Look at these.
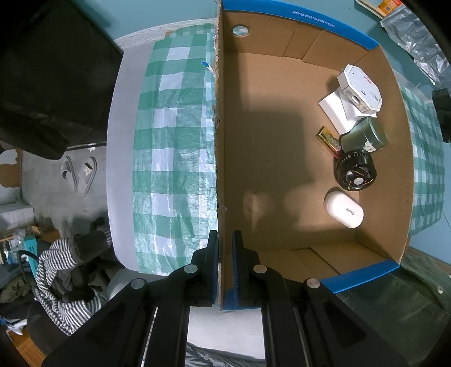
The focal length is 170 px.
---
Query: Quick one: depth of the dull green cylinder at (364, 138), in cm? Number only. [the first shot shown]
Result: 15.8
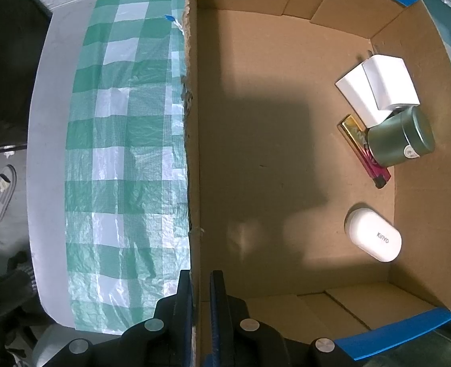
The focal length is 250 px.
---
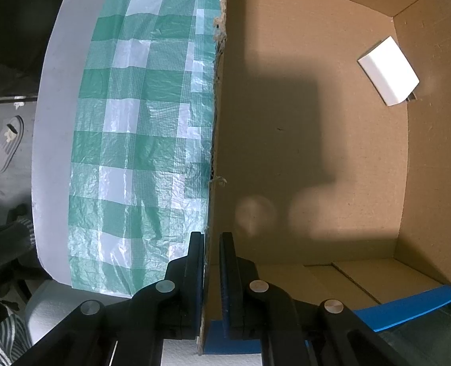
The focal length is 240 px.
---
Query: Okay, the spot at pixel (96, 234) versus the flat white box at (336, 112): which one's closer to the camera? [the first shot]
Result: flat white box at (336, 112)
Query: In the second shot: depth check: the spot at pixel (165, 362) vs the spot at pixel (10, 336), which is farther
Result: spot at pixel (10, 336)
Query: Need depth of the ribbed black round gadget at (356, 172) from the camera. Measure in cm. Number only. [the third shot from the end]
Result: 17.0
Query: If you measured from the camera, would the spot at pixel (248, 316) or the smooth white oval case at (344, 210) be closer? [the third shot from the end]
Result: smooth white oval case at (344, 210)
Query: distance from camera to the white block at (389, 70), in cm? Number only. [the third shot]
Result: 18.1
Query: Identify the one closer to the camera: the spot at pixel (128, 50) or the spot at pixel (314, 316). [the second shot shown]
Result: spot at pixel (314, 316)
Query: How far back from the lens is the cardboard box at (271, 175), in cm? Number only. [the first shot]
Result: 21.9
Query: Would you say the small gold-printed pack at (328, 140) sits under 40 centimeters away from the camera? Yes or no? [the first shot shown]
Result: yes
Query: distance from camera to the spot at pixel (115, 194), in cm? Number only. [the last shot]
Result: 19.5
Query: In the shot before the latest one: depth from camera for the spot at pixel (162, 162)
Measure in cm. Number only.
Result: 20.9
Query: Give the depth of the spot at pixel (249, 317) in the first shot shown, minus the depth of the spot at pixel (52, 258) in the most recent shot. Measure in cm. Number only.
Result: 14.8
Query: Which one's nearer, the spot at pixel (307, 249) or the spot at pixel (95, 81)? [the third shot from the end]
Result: spot at pixel (307, 249)
